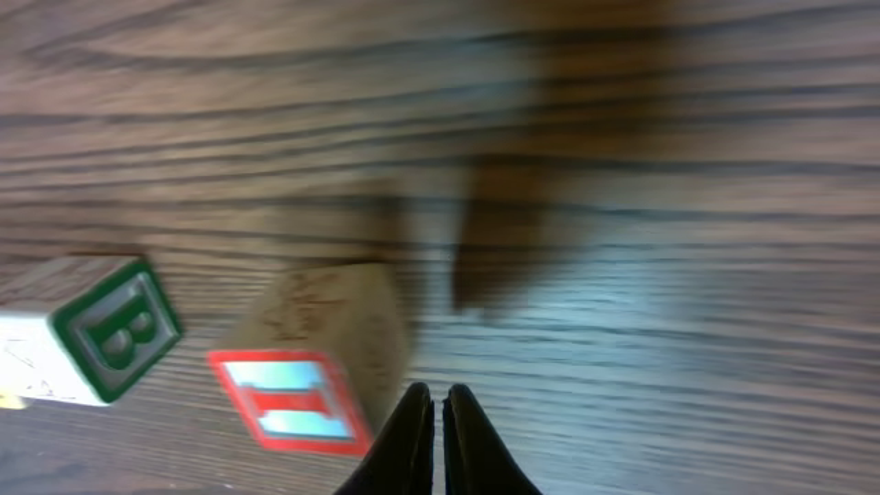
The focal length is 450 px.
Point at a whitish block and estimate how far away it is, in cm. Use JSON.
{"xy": [307, 362], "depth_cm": 8.5}
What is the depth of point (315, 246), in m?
0.109
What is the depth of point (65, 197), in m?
0.121
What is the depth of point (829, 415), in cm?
9.8
